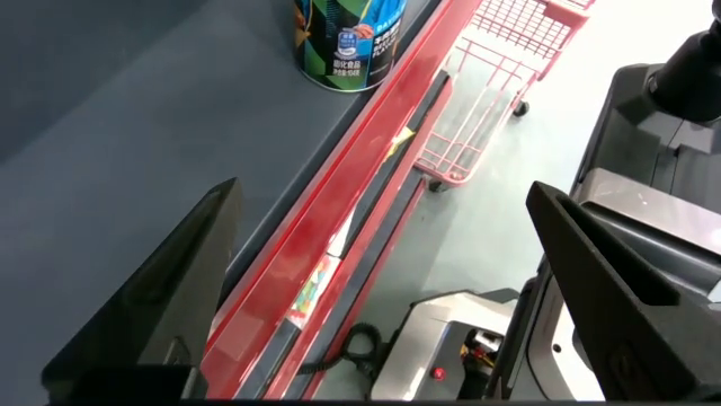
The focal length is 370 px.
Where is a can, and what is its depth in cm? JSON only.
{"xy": [346, 28], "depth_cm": 21.0}
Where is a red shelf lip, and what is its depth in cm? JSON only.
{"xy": [259, 302], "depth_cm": 19.2}
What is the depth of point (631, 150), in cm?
42.9
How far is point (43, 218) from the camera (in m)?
0.195
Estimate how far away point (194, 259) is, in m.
0.092
